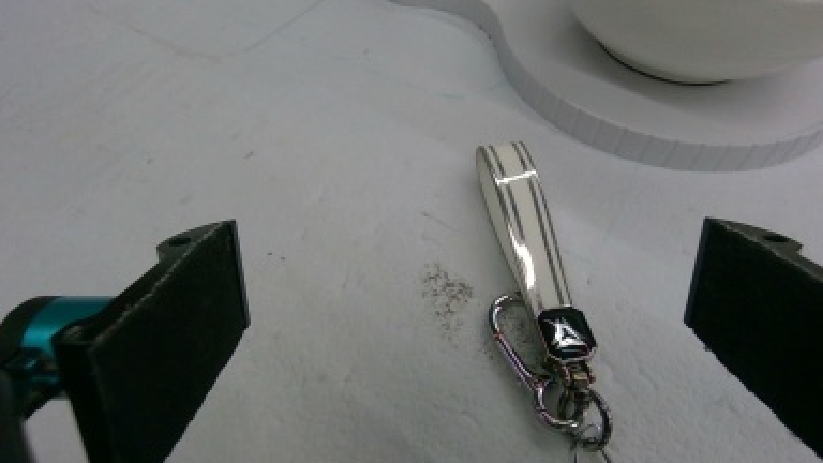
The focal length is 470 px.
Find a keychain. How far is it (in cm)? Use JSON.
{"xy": [509, 178], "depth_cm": 16.6}
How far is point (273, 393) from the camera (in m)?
0.143
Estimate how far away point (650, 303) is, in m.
0.158
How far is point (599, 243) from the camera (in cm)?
17.4
